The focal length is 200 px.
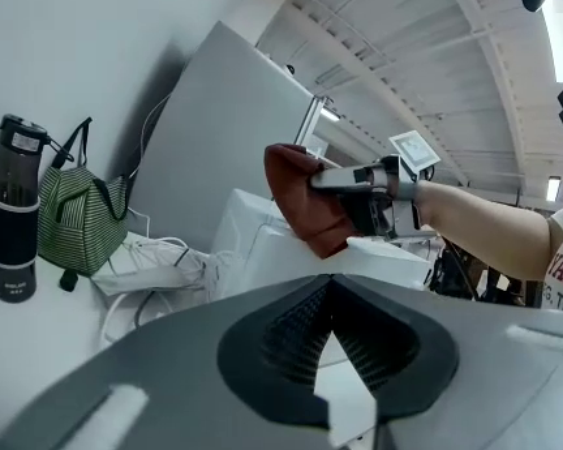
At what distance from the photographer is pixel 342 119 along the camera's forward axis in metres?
3.612

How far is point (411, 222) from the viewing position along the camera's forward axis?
224 mm

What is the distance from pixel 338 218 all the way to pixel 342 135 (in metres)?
4.389

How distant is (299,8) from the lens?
1347mm

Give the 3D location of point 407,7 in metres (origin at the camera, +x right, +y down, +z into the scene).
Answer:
(0.980, -1.832, 0.796)

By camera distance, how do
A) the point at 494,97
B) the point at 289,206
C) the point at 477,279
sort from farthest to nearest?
1. the point at 477,279
2. the point at 494,97
3. the point at 289,206

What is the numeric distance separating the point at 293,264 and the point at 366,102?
3.422m

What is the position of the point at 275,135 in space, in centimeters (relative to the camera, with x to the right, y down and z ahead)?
(-3.3, -35.3, 73.3)

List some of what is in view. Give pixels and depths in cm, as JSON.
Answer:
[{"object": "microwave", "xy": [250, 245], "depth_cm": 26.0}, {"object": "cloth", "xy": [297, 204], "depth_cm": 25.8}]

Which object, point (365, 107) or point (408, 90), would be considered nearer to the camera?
point (408, 90)

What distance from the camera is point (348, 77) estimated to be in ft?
7.298

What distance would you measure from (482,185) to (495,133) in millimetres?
1774

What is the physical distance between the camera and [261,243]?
9.39 inches

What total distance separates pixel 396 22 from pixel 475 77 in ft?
3.569

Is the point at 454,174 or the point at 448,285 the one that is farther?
the point at 454,174

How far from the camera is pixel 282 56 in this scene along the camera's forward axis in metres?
2.370

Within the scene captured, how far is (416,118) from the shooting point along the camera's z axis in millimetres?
2325

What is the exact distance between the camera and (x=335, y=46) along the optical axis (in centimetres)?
165.2
